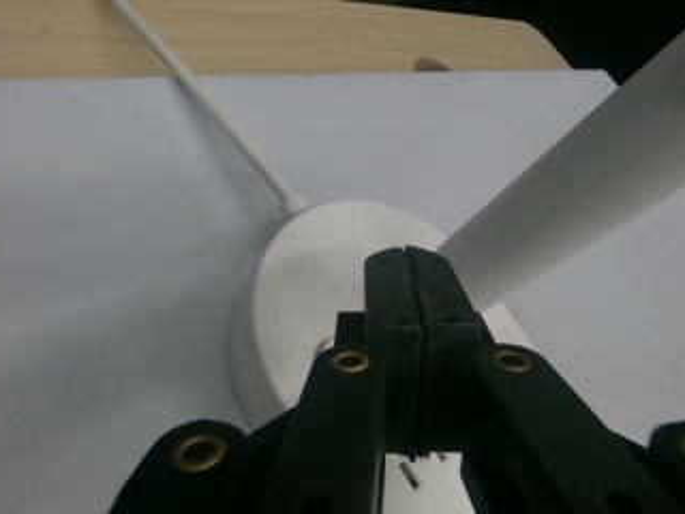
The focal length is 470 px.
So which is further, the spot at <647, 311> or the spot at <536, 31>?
the spot at <536, 31>

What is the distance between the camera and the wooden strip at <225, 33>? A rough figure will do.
27 cm

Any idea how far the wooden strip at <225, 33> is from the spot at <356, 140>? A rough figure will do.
11 cm

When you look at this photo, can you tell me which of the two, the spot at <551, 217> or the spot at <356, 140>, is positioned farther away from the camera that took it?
the spot at <356, 140>

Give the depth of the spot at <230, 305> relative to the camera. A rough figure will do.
17 cm

